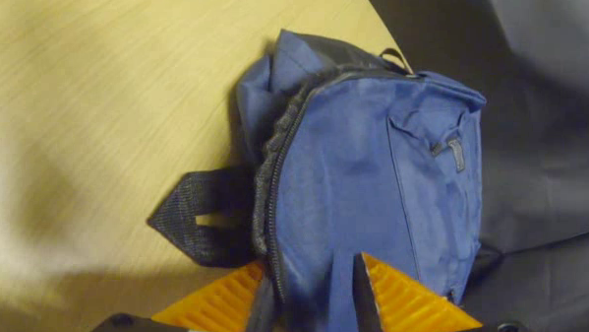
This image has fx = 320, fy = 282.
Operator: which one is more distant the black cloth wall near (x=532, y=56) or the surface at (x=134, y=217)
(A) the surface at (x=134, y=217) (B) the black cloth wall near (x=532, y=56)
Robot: (B)
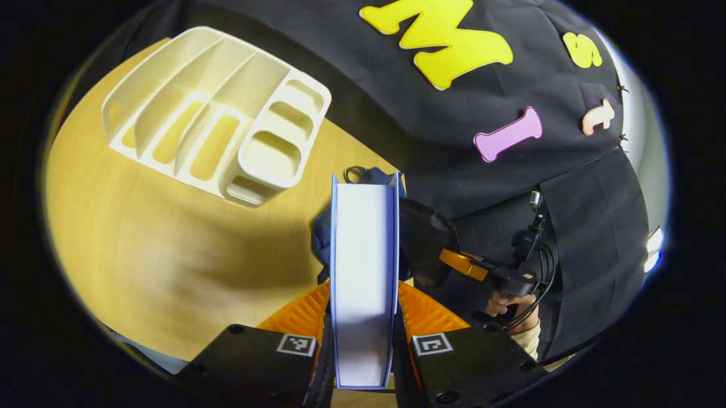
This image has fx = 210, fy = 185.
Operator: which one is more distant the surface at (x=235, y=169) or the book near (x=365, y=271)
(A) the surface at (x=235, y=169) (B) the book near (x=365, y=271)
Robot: (A)
